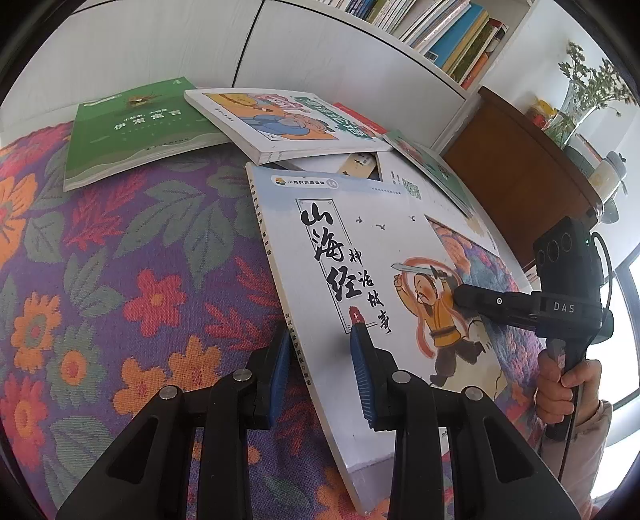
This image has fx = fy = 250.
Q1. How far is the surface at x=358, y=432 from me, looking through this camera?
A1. Around 9.6 cm.

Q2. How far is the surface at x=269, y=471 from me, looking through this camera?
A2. Around 7.7 cm.

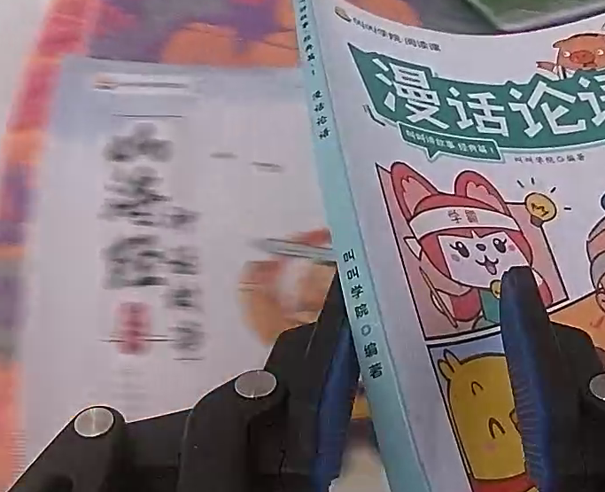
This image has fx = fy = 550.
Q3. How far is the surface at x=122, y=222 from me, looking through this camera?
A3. Around 19.9 cm.

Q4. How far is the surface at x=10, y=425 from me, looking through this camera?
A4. Around 18.6 cm.

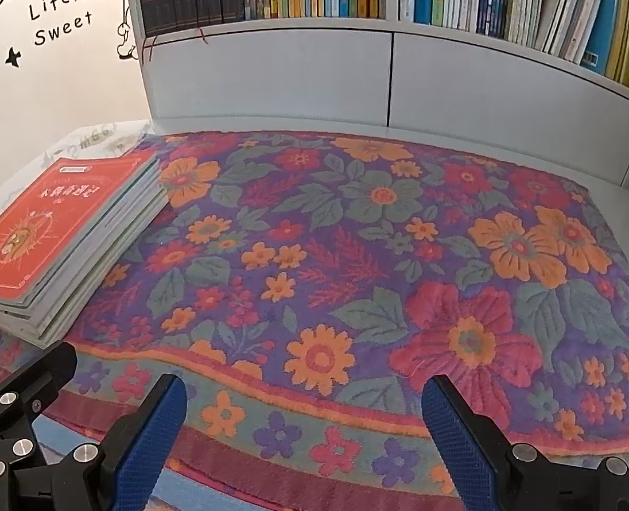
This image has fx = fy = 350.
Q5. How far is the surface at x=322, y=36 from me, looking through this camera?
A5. Around 51.2 cm.

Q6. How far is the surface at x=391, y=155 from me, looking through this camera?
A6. Around 46.9 cm.

